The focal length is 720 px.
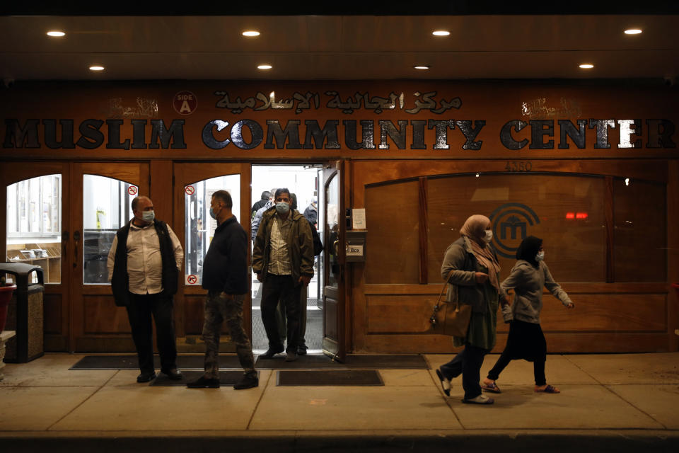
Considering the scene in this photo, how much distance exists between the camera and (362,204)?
8.59 m

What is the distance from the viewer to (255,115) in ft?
28.4

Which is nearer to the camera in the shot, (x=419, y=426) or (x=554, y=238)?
(x=419, y=426)

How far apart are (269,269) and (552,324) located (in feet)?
11.3

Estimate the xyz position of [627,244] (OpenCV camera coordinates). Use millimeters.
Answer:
(3500, 219, 8766)

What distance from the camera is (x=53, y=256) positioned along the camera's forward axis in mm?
8734

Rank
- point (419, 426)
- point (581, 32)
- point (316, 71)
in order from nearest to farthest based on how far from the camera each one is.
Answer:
point (419, 426), point (581, 32), point (316, 71)

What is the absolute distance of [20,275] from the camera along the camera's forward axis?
26.3ft

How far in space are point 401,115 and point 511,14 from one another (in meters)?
2.57

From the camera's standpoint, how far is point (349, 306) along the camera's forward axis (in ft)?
28.2

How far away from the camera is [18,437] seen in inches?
213

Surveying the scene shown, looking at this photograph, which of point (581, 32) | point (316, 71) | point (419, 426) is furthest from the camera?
point (316, 71)

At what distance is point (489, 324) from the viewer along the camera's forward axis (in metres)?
6.12

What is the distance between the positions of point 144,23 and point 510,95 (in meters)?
4.42

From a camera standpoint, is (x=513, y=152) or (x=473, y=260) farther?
(x=513, y=152)

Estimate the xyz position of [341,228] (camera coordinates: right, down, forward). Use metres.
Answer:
(0.02, 0.03, 7.99)

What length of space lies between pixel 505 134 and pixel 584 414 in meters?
3.75

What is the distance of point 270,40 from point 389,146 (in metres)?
2.20

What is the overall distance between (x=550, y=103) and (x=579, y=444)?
15.3 feet

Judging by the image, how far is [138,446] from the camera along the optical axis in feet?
17.5

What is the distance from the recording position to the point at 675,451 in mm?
5219

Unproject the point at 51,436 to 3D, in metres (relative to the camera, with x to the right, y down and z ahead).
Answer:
(-2.17, 1.58, 5.44)
